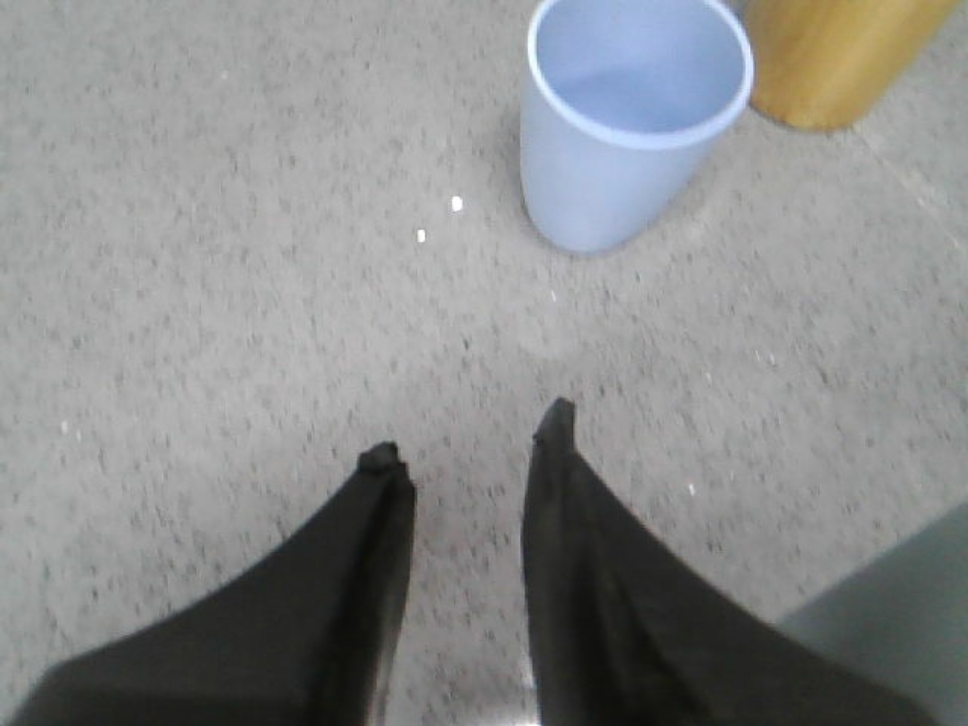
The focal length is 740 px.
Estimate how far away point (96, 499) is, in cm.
29.0
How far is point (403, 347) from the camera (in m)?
0.322
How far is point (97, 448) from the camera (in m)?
0.297
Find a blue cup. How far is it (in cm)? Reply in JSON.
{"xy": [637, 82], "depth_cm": 30.9}
